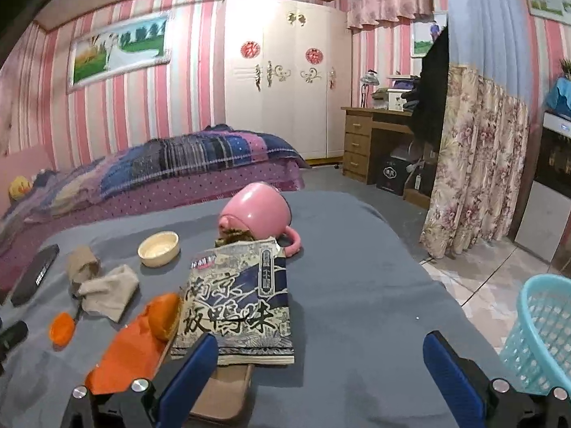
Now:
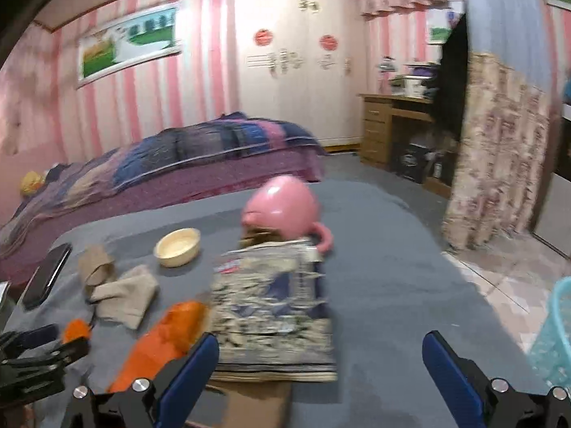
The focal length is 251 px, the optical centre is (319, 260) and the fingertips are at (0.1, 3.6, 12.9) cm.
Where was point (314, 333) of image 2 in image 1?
[275, 319]
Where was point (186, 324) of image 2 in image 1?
[164, 315]
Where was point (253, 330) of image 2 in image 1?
[220, 317]
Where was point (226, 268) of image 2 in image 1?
[200, 264]
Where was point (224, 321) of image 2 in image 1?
[196, 310]
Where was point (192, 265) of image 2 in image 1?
[172, 265]
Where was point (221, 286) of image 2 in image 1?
[194, 280]
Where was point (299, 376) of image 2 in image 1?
[261, 359]
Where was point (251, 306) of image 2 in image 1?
[220, 296]
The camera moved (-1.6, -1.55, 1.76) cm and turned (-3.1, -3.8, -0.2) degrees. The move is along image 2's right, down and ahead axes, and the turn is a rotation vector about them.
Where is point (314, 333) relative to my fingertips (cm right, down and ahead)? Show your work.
Same point in image 1: (275, 319)
Lens distortion: small
Without the rotation = (275, 319) rotated by (3.1, 3.8, 0.2) degrees = (292, 304)
Shift in y = 304 - 333 = -29 px
Pixels from centre = 304 - 260 = 44 px
Depth = (focal length * move down - pixels from centre * move ahead) / shift = (251 * (-1.55) - 44 * 1.76) / (-29) = (-389.05 - 77.44) / (-29) = -466.49 / (-29) = 16.1 cm
Right of the camera = (x - centre x) * depth / focal length = (314 - 319) * 16.1 / 251 = -0.3 cm
Down from the camera = (y - centre y) * depth / focal length = (333 - 260) * 16.1 / 251 = 4.7 cm
From the fingertips = (right, down, depth) - fingertips = (-0.3, 4.7, 16.1) - (0.1, 3.6, 12.9) = (-0.4, 1.1, 3.2) cm
If I closed now, would that point be between the fingertips? no
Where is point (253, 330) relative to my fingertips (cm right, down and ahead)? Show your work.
Same point in image 1: (220, 317)
Lens distortion: small
Without the rotation = (220, 317) rotated by (3.1, 3.8, 0.2) degrees = (240, 301)
Shift in y = 301 - 330 = -29 px
Pixels from centre = 301 - 260 = 41 px
Depth = (focal length * move down - pixels from centre * move ahead) / shift = (251 * (-1.55) - 41 * 1.76) / (-29) = (-389.05 - 72.16) / (-29) = -461.21 / (-29) = 15.9 cm
Right of the camera ≈ -4.4 cm
Down from the camera ≈ 4.7 cm
From the fingertips = (right, down, depth) - fingertips = (-4.4, 4.7, 15.9) - (0.1, 3.6, 12.9) = (-4.5, 1.1, 3.0) cm
If I closed now, would that point be between the fingertips? no
